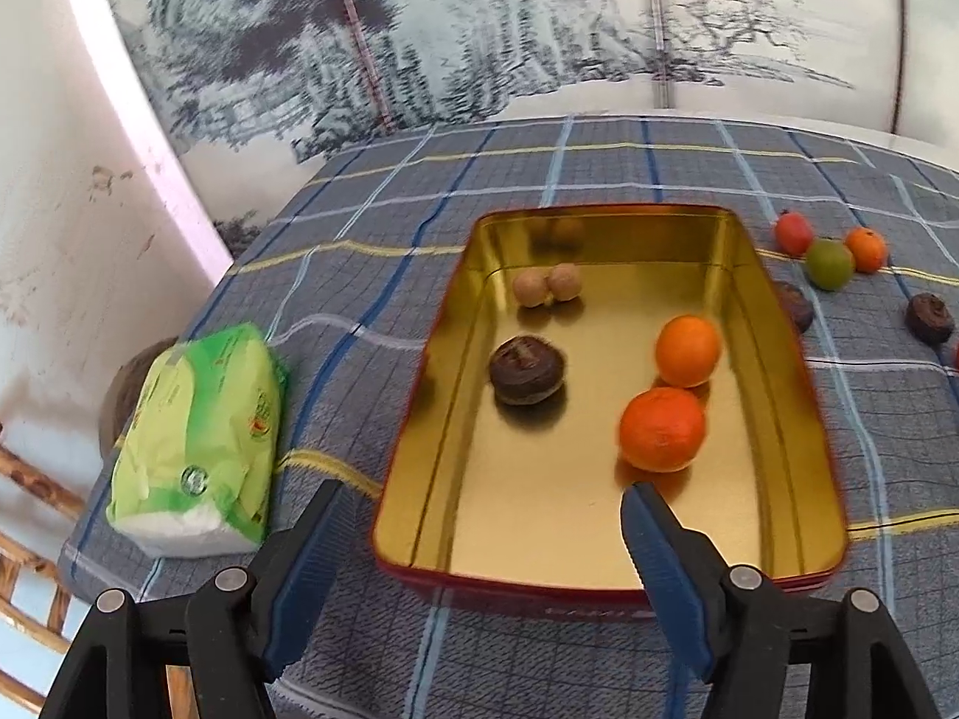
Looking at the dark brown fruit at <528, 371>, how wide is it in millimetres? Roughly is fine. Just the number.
39
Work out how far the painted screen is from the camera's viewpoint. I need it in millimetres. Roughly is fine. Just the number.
546
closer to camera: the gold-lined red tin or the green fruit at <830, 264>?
gold-lined red tin
